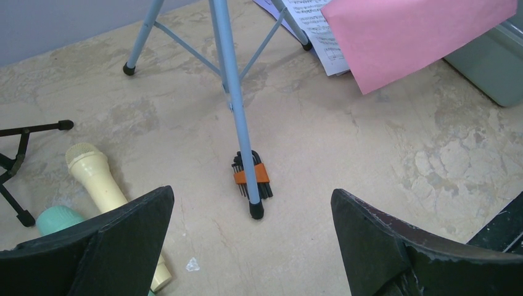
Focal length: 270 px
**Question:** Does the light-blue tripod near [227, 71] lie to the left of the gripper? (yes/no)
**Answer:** Yes

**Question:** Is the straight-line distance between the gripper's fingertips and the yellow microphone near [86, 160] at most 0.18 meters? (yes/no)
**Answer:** No

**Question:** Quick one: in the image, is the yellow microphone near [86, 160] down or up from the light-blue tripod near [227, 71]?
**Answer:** Down

